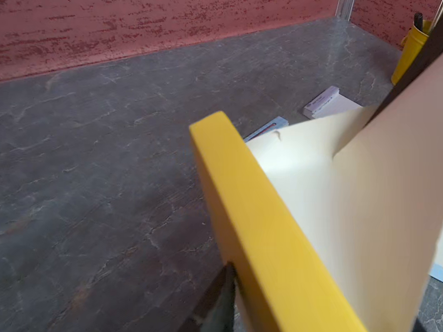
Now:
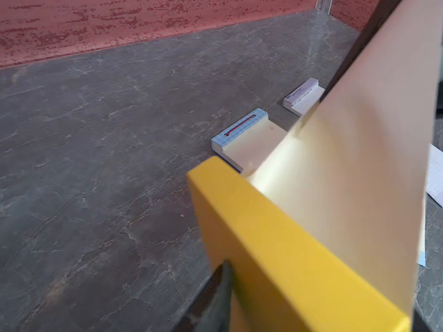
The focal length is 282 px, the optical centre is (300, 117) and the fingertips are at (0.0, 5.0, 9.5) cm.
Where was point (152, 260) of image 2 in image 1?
[174, 268]
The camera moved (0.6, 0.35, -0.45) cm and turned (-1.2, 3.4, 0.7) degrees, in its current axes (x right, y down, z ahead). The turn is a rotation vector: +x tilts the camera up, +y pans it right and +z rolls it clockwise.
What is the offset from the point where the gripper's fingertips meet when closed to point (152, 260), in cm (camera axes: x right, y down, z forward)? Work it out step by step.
Match in image 1: (174, 268)
Lens distortion: small
Corrected for the turn = (174, 268) rotated by (1.2, -3.4, -0.7) degrees = (157, 266)
Parallax in y = 266 - 260 = 6 px, too small to triangulate
Depth ~ 25.9 cm
Right of the camera ~ -13.6 cm
Down from the camera ~ 12.4 cm
From the fingertips = (right, down, depth) - fingertips = (-13.6, 12.4, 25.9) - (0.0, 5.0, 9.5) = (-13.6, 7.4, 16.4) cm
Would closing now pinch that exact spot? no
